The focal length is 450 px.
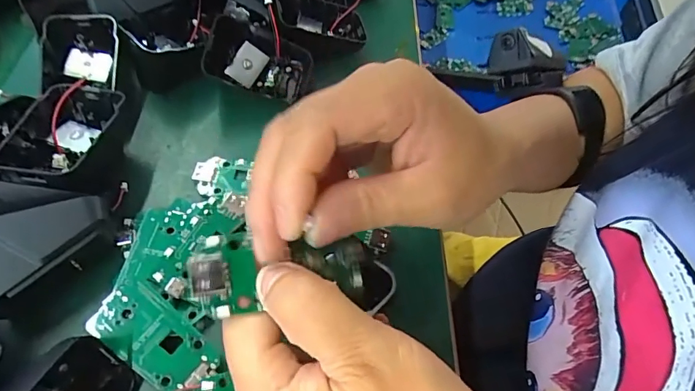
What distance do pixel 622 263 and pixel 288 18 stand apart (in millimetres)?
287

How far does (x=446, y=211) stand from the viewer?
169 mm

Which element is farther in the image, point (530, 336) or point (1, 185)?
point (530, 336)

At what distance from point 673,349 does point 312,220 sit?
0.493 ft

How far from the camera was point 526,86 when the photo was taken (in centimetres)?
30.8

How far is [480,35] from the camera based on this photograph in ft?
2.591

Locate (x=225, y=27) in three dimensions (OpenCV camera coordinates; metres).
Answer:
(-0.079, -0.109, 0.291)

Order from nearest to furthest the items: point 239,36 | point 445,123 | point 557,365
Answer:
point 445,123
point 557,365
point 239,36

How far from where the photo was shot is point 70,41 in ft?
0.967

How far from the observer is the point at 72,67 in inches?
11.89

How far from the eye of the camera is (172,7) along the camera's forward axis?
12.64 inches

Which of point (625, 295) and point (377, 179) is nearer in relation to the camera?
point (377, 179)

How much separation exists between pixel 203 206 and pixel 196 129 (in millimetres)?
73

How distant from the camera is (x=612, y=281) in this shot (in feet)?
0.729

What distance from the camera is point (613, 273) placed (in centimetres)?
22.4

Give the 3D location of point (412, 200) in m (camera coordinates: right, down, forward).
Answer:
(0.024, 0.002, 0.164)

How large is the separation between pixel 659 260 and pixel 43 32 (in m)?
0.368

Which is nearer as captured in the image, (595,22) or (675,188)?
(675,188)

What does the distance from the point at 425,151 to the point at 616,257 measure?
5.16 inches

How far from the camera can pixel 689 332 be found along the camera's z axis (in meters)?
0.173

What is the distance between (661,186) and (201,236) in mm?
231

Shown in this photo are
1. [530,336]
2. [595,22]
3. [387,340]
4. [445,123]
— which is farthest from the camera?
[595,22]

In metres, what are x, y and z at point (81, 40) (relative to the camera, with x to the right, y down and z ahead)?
(-0.176, -0.102, 0.295)
